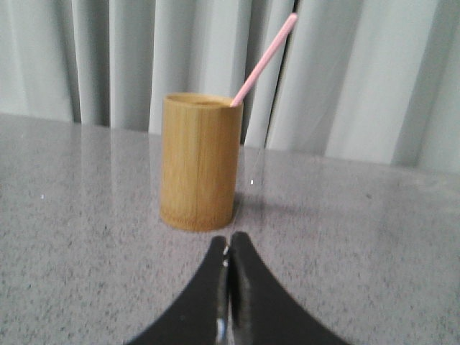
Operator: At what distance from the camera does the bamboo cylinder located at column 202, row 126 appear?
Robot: Roughly 317 mm.
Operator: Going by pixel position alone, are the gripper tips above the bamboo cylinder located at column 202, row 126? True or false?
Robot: False.
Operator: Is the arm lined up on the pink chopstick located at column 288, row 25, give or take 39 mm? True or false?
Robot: False.
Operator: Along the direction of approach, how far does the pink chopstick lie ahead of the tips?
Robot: Roughly 237 mm.
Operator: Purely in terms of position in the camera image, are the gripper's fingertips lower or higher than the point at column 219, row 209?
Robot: Lower.
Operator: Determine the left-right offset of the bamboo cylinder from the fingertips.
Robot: Left: 27 mm.
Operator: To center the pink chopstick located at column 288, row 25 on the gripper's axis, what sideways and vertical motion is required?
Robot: Right: 48 mm / up: 75 mm.
